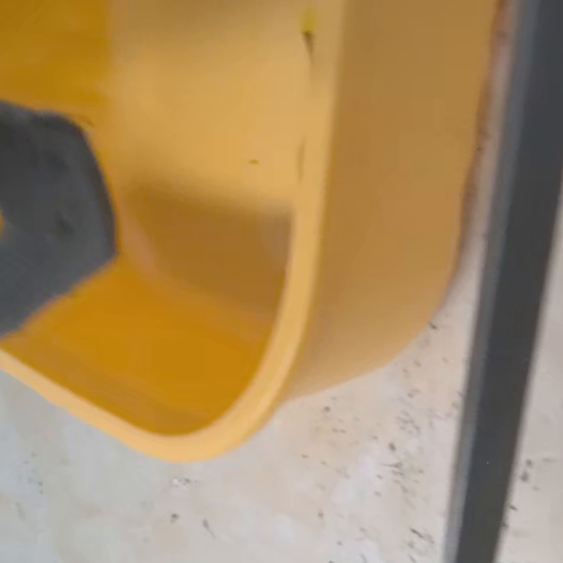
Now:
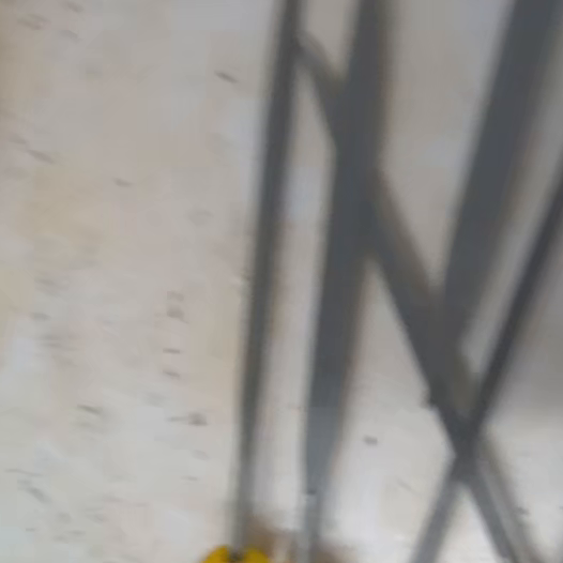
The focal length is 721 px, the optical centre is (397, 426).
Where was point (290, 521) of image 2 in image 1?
out of view
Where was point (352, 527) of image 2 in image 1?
out of view
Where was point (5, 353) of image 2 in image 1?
[354, 469]
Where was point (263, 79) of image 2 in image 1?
out of view
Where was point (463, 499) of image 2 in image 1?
out of view
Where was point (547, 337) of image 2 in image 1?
out of view
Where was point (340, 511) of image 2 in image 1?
out of view
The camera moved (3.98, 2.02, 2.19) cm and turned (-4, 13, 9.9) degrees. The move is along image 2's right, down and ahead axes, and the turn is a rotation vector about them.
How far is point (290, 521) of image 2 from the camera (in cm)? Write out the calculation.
In image 1: out of view, so can't triangulate
Depth ≈ 16.3 cm
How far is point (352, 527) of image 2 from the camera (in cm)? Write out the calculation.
In image 1: out of view, so can't triangulate
Depth ≈ 15.6 cm
